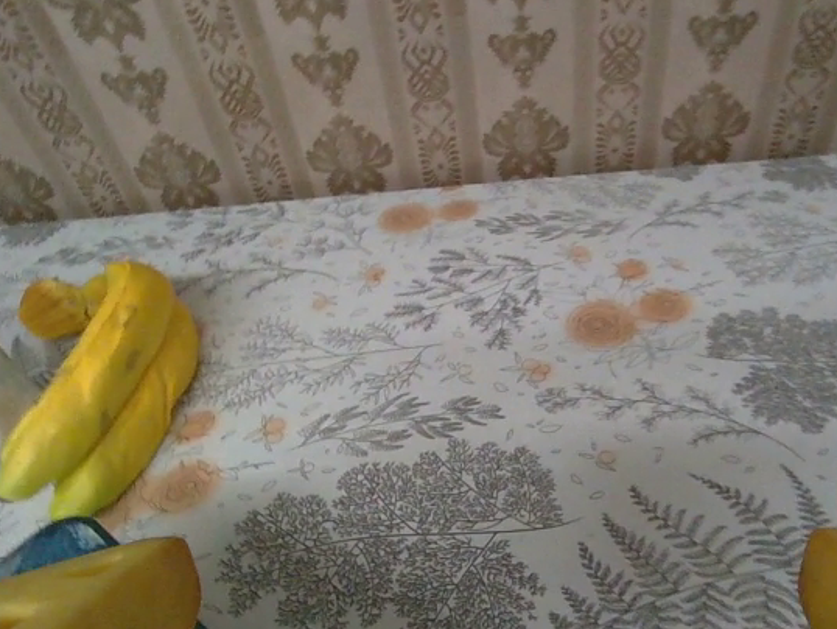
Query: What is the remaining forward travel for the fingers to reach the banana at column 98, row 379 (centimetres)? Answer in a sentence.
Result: The forward offset of the banana at column 98, row 379 from the gripper's fingertips along the approach axis is 17.9 cm.
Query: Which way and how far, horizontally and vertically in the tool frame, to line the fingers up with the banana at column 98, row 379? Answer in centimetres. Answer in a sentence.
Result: The sideways and vertical offset from the gripper's axis to the banana at column 98, row 379 is 18.5 cm to the left and 6.8 cm down.
